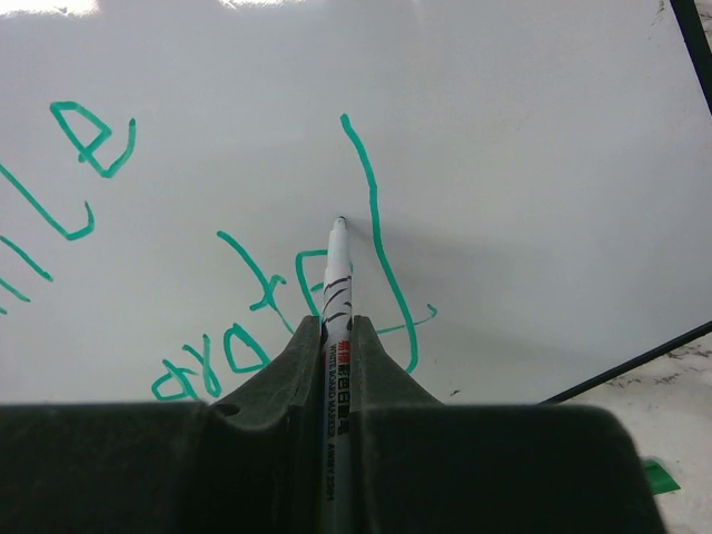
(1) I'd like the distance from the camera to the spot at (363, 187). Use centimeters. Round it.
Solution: 17 centimeters.
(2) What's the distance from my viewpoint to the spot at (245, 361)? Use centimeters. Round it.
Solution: 22 centimeters.
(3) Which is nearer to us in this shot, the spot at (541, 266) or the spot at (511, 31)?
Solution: The spot at (511, 31).
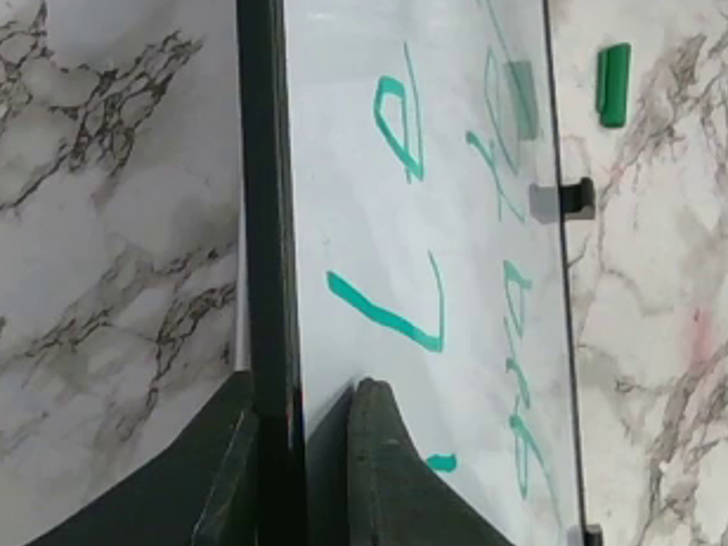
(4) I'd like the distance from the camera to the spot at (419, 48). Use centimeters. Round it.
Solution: 21 centimeters.
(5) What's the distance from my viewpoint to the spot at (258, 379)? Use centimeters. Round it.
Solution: 13 centimeters.
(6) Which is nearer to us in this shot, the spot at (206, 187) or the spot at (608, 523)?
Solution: The spot at (206, 187).
